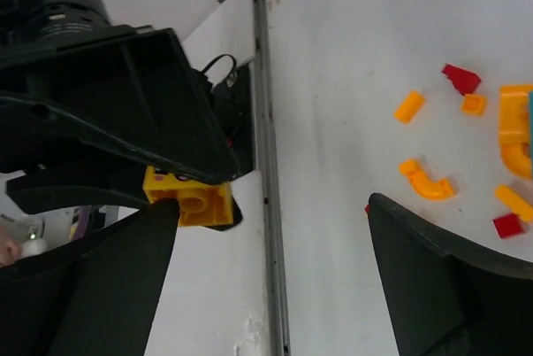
Q: Please find the distance between the small orange lego near column 474, row 104 and the gripper's fingertips. [centimeters] Round it. Digits only.
A: 24
Q: How far left/right must the TCP travel to sit in line with the small red block near column 507, row 225 (centimeters)? Round it. Digits only. Use signs: + is left.
A: -18
Q: How far in front of the end effector tip, along its axis, is the small red block near column 507, row 225 (centimeters)? Round it. Digits only.
A: 5
